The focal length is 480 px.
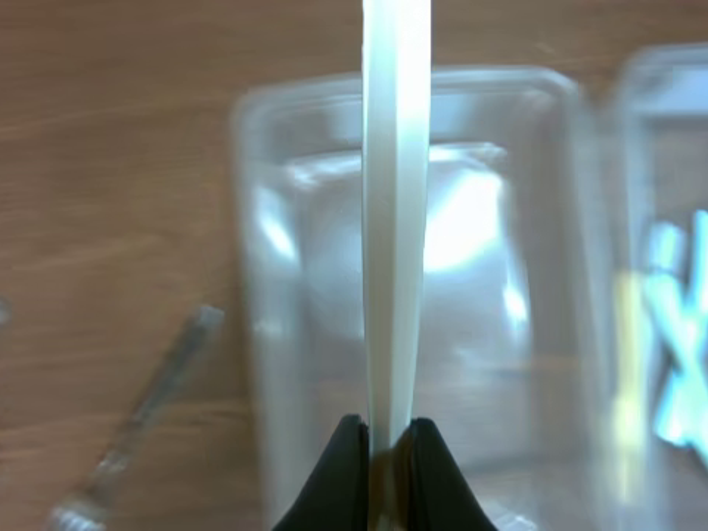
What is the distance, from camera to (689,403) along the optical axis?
333 millimetres

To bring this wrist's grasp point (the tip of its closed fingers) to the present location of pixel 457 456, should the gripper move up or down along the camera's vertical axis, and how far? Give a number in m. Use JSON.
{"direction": "down", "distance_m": 0.104}

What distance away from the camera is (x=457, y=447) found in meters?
0.341

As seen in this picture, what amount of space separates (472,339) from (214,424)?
192mm

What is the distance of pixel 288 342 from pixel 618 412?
24.8cm

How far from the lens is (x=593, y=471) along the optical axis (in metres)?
0.340

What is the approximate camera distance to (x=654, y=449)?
0.337m

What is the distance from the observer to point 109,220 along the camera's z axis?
35.0cm

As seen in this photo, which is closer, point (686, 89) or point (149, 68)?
point (686, 89)

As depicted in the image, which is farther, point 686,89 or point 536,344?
point 536,344

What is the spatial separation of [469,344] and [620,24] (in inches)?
10.86

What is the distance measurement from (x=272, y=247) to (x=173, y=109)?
0.122 meters

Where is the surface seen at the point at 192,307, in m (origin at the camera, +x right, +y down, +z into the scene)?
(-0.113, 0.030, 0.347)

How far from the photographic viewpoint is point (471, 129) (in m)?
0.319

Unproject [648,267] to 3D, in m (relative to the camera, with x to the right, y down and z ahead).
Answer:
(0.220, 0.002, 0.341)

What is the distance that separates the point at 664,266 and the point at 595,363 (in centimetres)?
9.0

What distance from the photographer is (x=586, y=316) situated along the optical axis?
1.134 ft

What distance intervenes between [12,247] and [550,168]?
1.278 feet

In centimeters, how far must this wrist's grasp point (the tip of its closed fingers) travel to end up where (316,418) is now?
26.0

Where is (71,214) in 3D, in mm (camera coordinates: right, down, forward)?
(-197, -36, 350)

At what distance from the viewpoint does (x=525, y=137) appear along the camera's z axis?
1.133ft

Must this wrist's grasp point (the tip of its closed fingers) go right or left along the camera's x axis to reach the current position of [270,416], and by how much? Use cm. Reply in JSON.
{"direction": "left", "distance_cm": 6.5}

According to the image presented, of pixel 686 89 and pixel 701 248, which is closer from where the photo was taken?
pixel 686 89

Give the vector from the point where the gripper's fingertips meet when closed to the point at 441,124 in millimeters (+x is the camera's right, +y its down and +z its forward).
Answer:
(51, -126, 215)

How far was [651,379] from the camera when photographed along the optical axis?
336 mm
